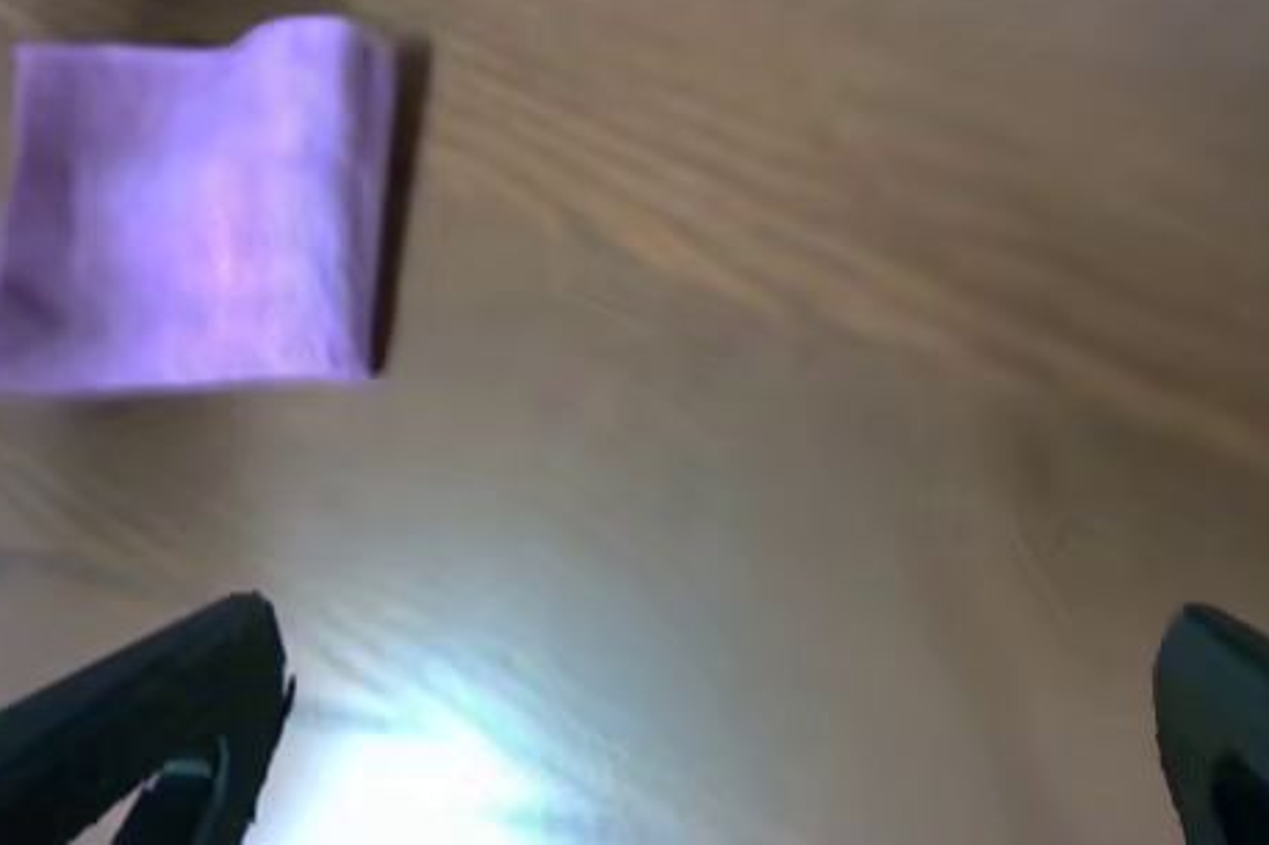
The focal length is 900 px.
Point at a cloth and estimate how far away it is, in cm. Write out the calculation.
Position in the image: (173, 264)
Endpoints: (4, 205), (383, 205)
Apparent size = 383 - 4 = 379 px
Actual size ~ 14.7 cm
Depth = focal length * actual size / apparent size = 900 * 14.7 / 379 = 34.9 cm
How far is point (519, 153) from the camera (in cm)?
36.9
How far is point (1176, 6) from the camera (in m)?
0.353
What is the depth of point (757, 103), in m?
0.363
